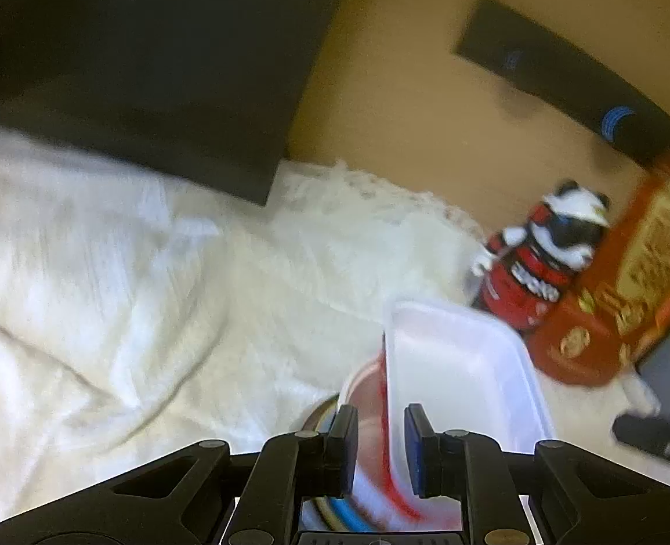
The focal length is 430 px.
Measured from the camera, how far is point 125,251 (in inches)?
15.80

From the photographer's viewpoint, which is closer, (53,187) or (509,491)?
(509,491)

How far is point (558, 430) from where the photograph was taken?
0.480m

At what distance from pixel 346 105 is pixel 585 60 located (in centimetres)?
31.4

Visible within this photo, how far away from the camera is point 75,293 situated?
360 mm

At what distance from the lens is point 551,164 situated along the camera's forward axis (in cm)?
53.0

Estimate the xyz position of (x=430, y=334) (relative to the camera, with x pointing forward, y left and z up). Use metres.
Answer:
(0.320, -0.072, -0.046)

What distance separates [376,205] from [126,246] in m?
0.311

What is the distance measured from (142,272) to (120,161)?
0.506ft

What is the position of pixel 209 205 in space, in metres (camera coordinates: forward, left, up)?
(0.465, 0.140, 0.075)

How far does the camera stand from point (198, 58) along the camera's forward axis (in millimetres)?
391

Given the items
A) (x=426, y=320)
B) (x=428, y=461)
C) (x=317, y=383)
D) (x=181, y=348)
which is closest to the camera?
(x=428, y=461)

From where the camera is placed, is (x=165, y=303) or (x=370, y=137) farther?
(x=370, y=137)

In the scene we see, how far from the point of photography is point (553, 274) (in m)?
0.475

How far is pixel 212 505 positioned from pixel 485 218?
577 mm

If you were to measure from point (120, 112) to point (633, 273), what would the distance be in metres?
0.623

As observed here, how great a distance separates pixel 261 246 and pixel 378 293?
160 mm

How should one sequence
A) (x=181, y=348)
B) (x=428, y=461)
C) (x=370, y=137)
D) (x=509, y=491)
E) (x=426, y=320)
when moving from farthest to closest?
(x=370, y=137), (x=181, y=348), (x=426, y=320), (x=428, y=461), (x=509, y=491)

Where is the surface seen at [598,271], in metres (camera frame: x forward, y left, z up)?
(0.452, -0.314, 0.006)

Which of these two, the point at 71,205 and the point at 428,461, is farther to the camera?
the point at 71,205

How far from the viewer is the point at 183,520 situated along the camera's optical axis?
61 mm

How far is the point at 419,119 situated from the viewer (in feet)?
1.741

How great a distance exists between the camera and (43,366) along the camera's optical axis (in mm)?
313
